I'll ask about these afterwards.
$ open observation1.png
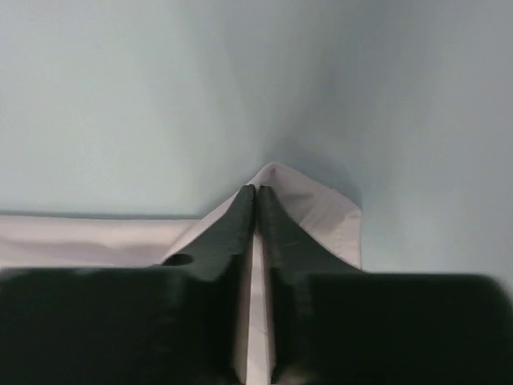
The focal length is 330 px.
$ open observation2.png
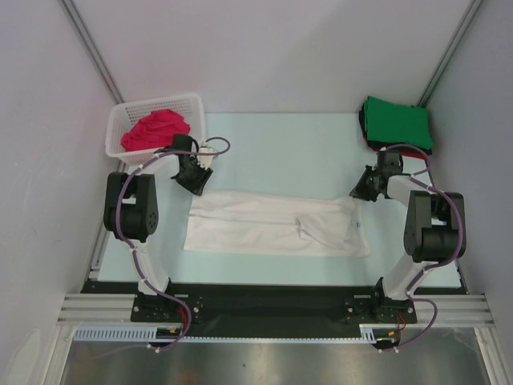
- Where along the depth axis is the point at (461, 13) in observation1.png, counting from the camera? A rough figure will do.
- about 4 inches
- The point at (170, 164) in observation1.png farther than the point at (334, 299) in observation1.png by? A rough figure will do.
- about 5 inches
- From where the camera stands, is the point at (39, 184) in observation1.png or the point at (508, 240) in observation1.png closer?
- the point at (508, 240) in observation1.png
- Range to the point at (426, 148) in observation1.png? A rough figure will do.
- about 5 inches
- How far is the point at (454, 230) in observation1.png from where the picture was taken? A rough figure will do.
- about 5 inches
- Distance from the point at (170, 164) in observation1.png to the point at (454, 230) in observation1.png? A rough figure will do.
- about 5 inches
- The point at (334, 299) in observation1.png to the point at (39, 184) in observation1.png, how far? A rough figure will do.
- about 10 inches
